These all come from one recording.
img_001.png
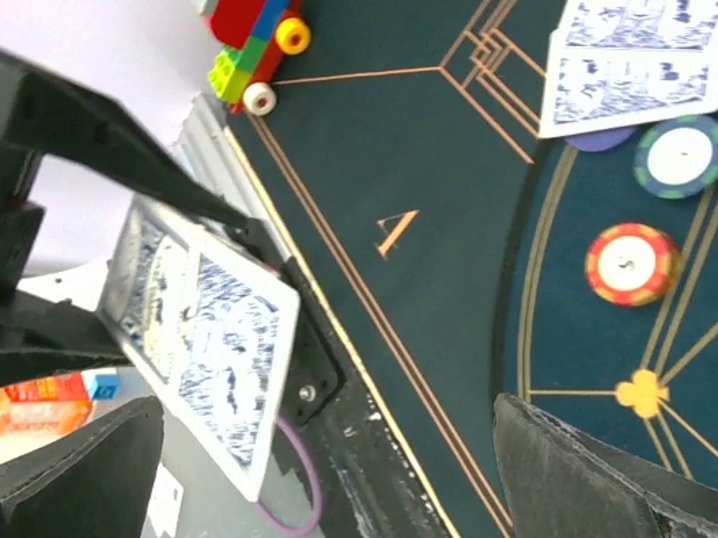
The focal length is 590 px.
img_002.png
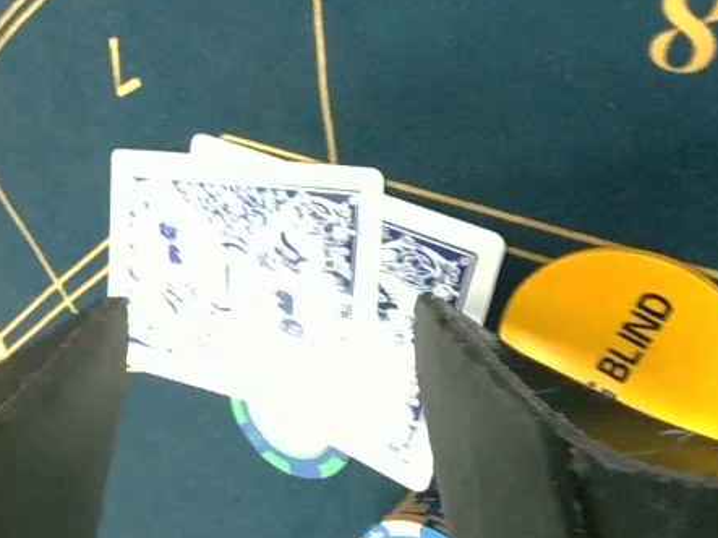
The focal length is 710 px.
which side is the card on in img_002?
left

